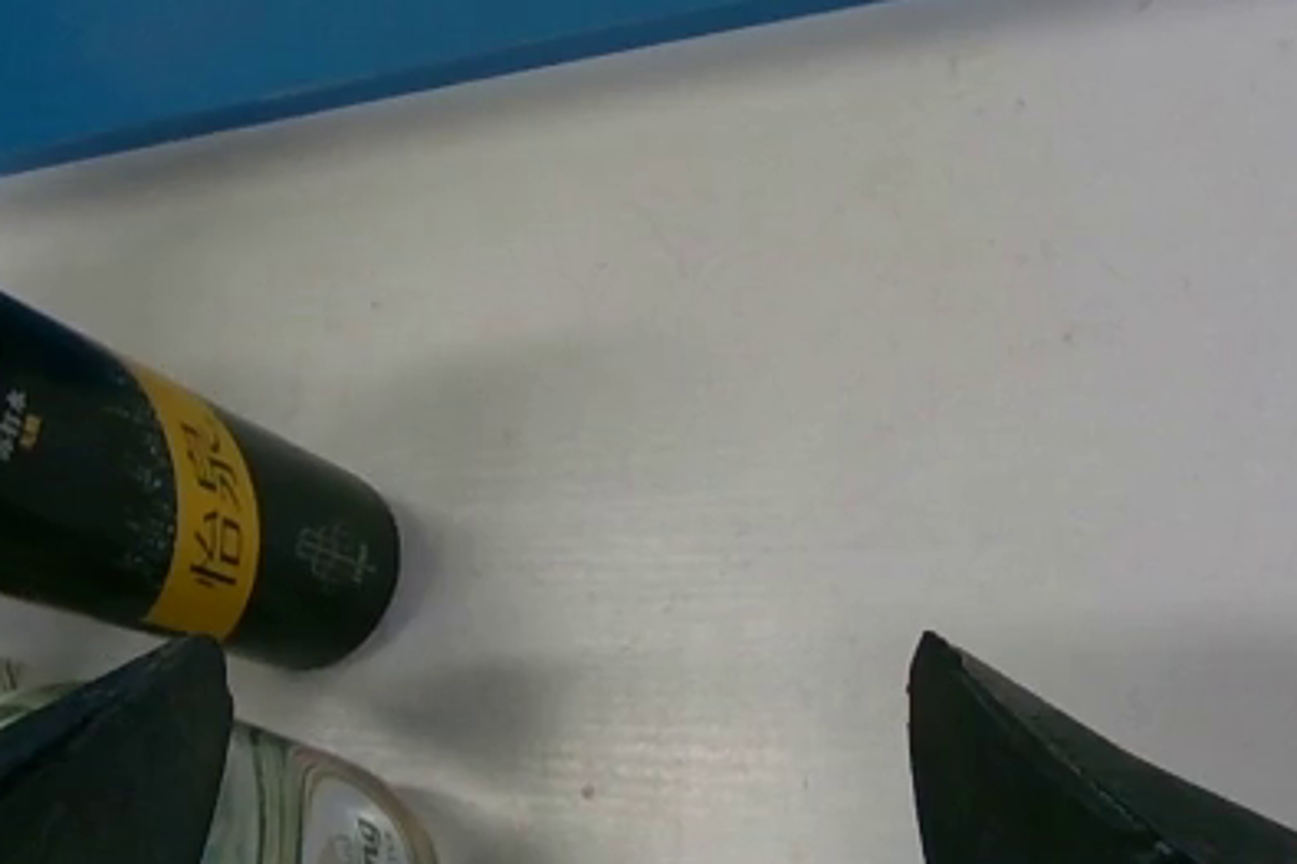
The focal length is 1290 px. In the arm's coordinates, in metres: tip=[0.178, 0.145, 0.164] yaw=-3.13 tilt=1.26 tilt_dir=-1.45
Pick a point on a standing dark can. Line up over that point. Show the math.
Standing dark can: pixel (73, 494)
Spot straight below the gripper: (831, 842)
Gap right in the image ≈ -0.119 m
Gap up in the image ≈ 0.055 m
Image right, in the arm's axes = (cos(yaw), sin(yaw)) = (cos(-3.13), sin(-3.13)) = (-1.000, -0.012)
Image up, in the arm's axes = (-sin(yaw), cos(yaw)) = (0.012, -1.000)
Move = gap right × image right + gap up × image up = -0.119 × (-1.000, -0.012) + 0.055 × (0.012, -1.000) = (0.120, -0.054) m
New position = tip + move = (0.178, 0.145) + (0.120, -0.054) = (0.298, 0.091) m
Distance to move = √(0.120² + (-0.054)²) = 0.132 m
Lined up before the move (within 0.02 m)? 0.132 ≥ 0.02, so no
